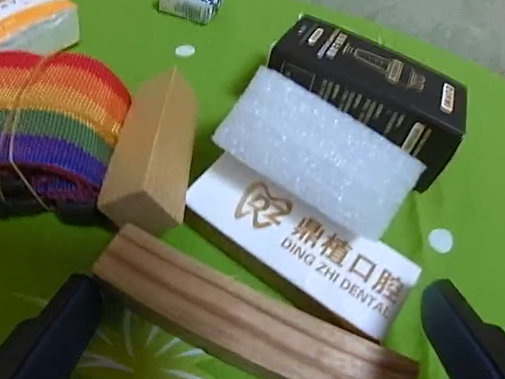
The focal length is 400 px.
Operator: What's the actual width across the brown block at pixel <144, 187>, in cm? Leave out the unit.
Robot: 2.5
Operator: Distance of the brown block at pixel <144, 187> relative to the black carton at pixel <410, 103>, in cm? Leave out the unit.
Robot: 9.9
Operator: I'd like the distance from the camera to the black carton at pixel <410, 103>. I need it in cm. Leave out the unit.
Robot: 14.0
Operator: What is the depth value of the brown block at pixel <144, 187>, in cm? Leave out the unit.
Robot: 11.0
